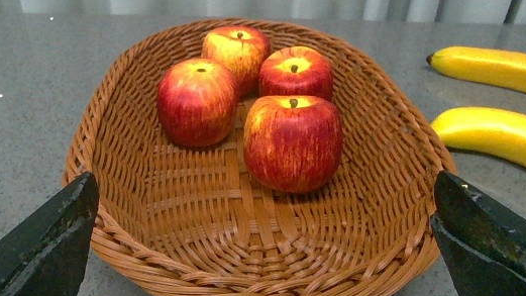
Along the tool's pointing axis, how far past the tip is the apple basket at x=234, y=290? Answer: ~2.7 centimetres
To aim at the apple basket, where should the TCP go, across and up or down? Answer: 0.4 centimetres left, 8.5 centimetres down
